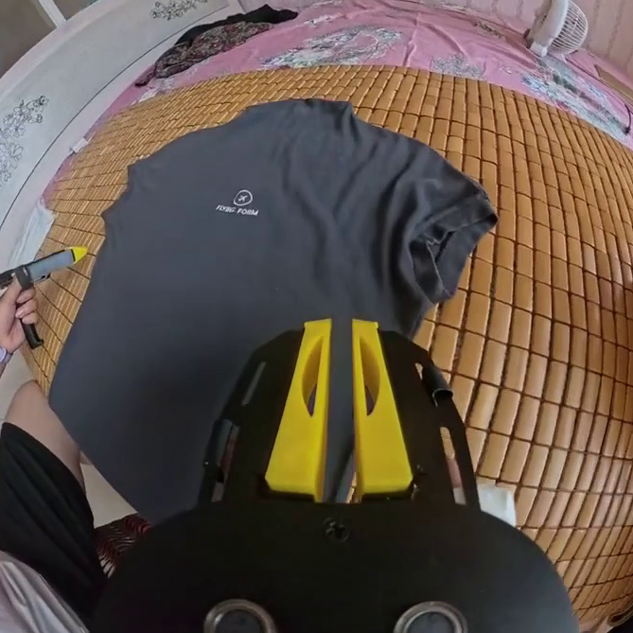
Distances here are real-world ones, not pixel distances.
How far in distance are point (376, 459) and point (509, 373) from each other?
0.685 ft

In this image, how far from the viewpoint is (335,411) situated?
21.8cm

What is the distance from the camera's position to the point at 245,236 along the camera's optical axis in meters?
0.305

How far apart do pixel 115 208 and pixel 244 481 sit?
0.572 meters

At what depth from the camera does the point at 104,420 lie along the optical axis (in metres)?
0.270

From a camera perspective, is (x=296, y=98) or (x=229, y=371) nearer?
(x=229, y=371)

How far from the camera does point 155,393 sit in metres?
0.265

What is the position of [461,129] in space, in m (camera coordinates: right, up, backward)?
(0.208, 0.278, -0.296)

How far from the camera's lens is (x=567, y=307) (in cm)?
19.9

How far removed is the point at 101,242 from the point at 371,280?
0.480 metres

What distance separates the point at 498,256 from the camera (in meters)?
0.233

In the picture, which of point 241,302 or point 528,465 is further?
point 241,302

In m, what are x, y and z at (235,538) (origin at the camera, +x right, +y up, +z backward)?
(-0.018, -0.045, -0.042)

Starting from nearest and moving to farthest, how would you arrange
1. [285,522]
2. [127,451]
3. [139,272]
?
[285,522] < [127,451] < [139,272]

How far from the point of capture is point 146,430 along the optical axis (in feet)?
0.832

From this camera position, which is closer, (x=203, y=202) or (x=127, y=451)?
(x=127, y=451)

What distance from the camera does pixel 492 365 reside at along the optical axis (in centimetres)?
20.2

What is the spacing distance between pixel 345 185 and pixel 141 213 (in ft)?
1.121

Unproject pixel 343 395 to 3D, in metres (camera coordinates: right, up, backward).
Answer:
(0.023, -0.068, -0.222)

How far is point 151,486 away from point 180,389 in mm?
125

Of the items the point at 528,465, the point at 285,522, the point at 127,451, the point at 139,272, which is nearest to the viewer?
the point at 285,522

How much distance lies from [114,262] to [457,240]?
0.483 m

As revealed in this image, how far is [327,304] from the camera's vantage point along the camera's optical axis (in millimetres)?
254
